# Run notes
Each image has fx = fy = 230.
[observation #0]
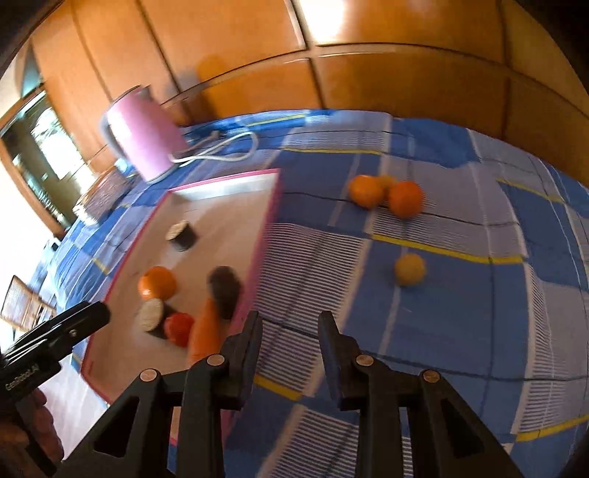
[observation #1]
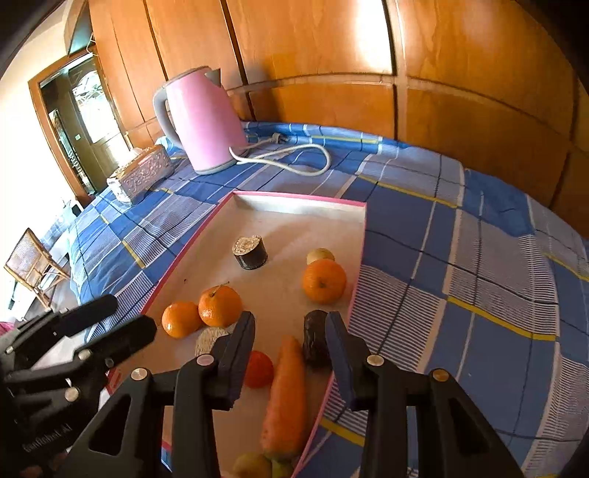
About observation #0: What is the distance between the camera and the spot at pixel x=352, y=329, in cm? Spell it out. Sixteen centimetres
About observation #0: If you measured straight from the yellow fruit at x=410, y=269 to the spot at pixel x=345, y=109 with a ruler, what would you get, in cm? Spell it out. Thirty-eight centimetres
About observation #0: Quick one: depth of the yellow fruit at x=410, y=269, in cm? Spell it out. Sixteen centimetres
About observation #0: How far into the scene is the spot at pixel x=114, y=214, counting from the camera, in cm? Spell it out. Forty-five centimetres
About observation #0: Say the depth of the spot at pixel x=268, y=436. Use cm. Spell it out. Twelve centimetres
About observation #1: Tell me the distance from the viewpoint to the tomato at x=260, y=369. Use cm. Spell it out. Fifteen centimetres
